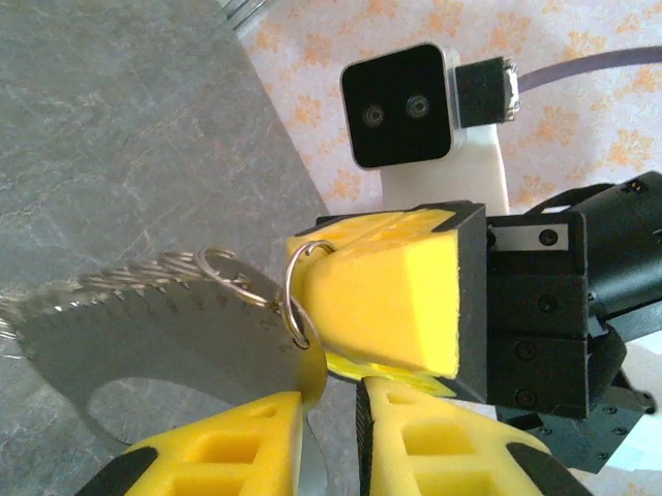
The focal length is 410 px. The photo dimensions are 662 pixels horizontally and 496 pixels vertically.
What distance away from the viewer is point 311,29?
0.651 meters

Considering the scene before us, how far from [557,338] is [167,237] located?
0.311 m

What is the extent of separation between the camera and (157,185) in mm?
369

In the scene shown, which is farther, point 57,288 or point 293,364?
point 57,288

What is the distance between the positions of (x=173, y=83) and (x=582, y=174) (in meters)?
0.542

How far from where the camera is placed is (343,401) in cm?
46.9

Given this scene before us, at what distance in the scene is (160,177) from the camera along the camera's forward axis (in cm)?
37.7

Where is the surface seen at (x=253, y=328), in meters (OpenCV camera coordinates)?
(-0.017, 0.018, 0.095)

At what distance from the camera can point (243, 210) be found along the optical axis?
0.466 meters

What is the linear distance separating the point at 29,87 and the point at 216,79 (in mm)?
271

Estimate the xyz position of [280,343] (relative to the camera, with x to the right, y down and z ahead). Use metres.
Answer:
(-0.010, 0.022, 0.093)

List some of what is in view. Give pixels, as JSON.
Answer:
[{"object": "end ring", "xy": [293, 295]}, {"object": "keyring", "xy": [155, 331]}]

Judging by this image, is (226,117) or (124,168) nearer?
(124,168)

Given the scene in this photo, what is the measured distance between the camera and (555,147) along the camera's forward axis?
56.2 centimetres

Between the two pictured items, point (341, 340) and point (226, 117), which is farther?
point (226, 117)

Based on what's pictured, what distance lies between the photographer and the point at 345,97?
0.163 m

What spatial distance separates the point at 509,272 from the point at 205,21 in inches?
23.55

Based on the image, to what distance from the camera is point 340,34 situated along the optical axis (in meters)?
0.636
